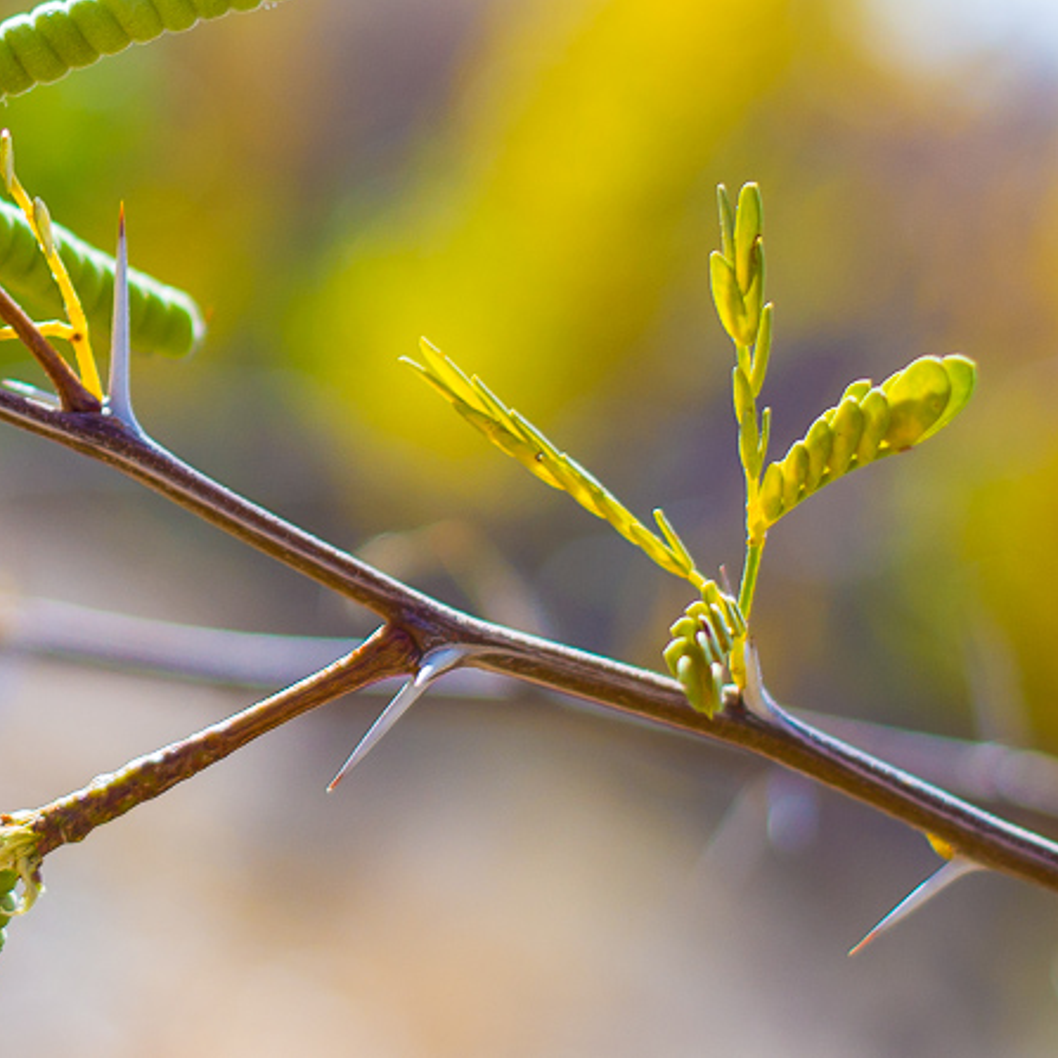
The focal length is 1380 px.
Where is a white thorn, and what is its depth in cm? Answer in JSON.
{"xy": [121, 337], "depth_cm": 8.6}
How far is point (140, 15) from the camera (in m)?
0.07
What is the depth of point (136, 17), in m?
0.07
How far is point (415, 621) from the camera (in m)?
0.09
